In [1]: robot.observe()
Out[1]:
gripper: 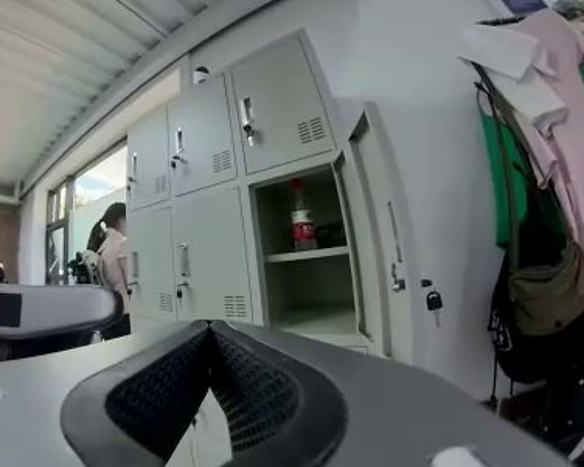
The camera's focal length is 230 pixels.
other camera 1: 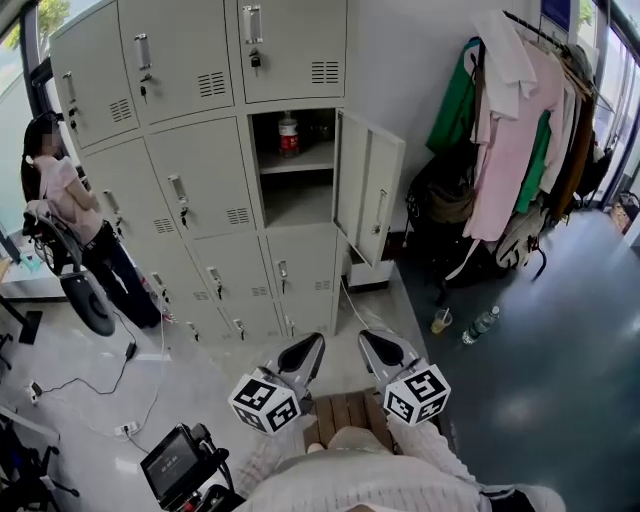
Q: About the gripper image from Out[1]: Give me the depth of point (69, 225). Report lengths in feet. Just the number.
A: 7.0
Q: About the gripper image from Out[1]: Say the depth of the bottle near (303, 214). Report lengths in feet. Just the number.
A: 2.4
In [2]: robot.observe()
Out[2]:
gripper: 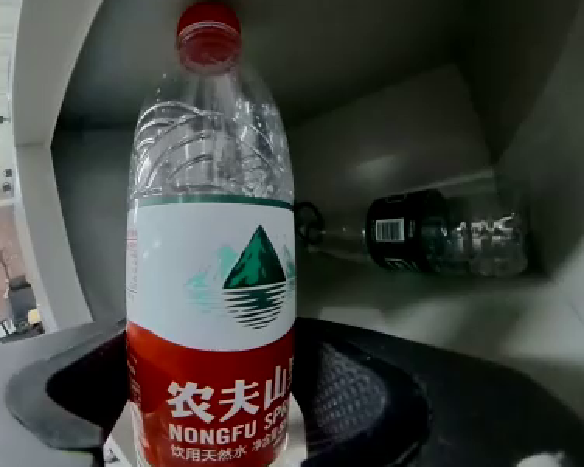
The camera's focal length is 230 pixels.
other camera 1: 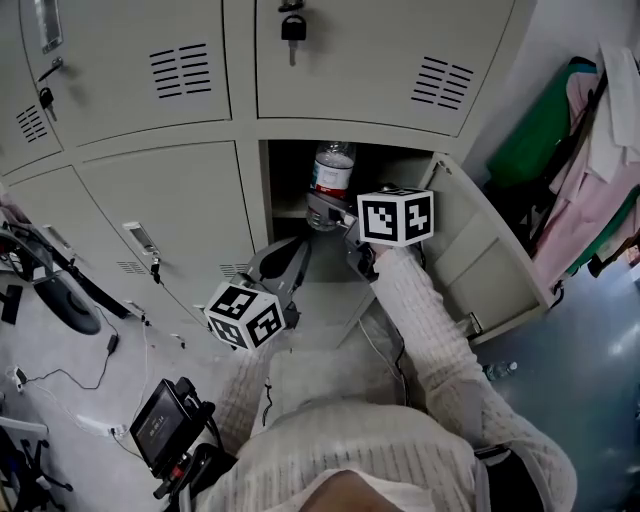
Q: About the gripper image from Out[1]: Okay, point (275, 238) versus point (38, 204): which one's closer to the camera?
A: point (275, 238)
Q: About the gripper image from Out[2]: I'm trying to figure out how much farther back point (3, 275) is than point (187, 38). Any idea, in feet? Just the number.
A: 6.0
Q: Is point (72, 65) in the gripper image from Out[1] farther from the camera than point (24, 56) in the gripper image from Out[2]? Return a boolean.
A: True
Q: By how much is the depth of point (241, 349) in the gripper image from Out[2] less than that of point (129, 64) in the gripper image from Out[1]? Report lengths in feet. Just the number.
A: 4.3
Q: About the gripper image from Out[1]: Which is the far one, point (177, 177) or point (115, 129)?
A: point (115, 129)
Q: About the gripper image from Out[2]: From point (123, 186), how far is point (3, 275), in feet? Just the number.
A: 15.2
